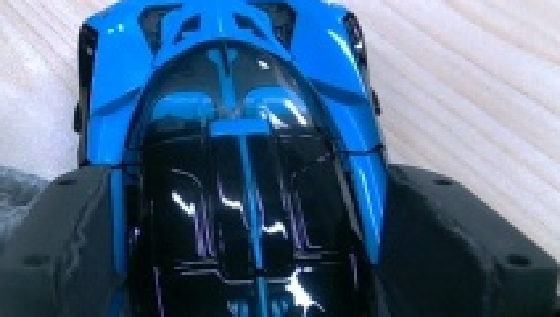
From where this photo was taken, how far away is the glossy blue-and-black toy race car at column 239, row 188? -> 8.7 cm.
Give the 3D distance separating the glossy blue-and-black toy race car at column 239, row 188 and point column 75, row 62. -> 8.9 cm.
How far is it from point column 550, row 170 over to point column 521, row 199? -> 1.2 cm.
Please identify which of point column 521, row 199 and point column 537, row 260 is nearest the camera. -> Point column 537, row 260.
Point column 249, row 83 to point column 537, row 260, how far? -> 5.8 cm.
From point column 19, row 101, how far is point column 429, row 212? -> 11.1 cm.
